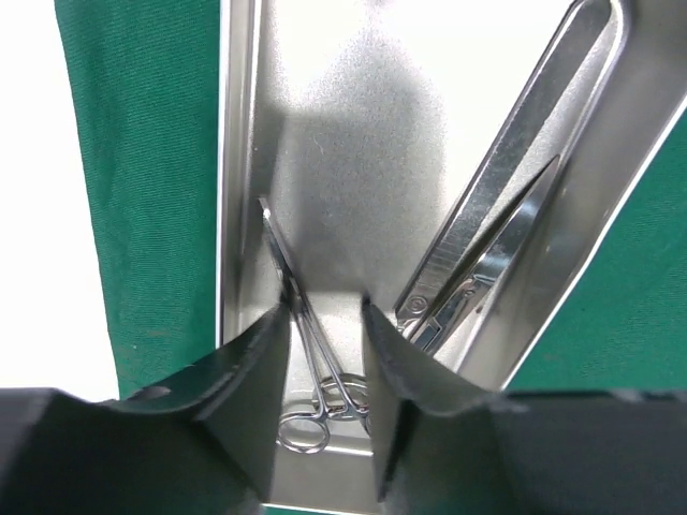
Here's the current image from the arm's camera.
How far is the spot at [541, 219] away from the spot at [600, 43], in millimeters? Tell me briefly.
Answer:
I'd say 47 mm.
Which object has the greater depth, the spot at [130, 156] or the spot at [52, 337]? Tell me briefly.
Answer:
The spot at [52, 337] lies farther out.
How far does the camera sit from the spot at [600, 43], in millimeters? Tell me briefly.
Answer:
About 98 mm from the camera.
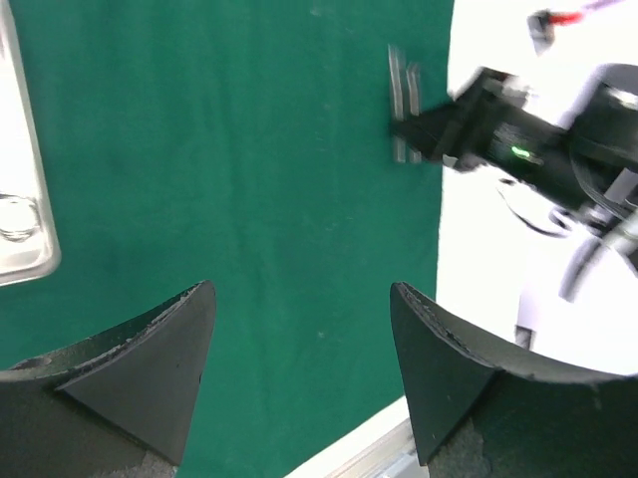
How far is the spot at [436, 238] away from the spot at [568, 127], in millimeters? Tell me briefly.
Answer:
I'd say 260 mm.
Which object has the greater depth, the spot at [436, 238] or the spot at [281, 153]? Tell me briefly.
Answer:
The spot at [436, 238] lies farther out.
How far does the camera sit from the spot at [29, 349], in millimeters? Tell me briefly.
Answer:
About 258 mm from the camera.
